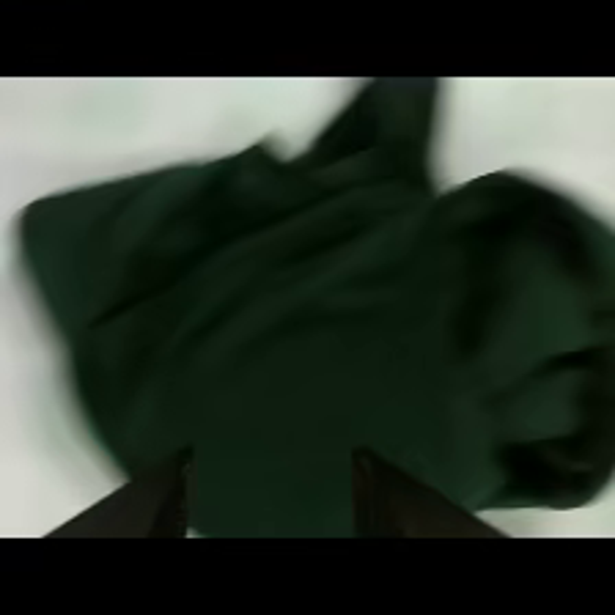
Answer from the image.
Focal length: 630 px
> Which is nearer in depth, pixel (171, 481) or pixel (421, 163)?
pixel (171, 481)
> Taking 800 millimetres as the threshold, is pixel (157, 130) beyond it from the camera?
no
> Give an estimate of the distance between pixel (199, 113) and pixel (424, 166).
about 135 millimetres
> Guess how far pixel (284, 193) is from the lens.
about 353 millimetres
> Tell me how far into the scene pixel (199, 113) sits, measured from the camera.
about 360 millimetres
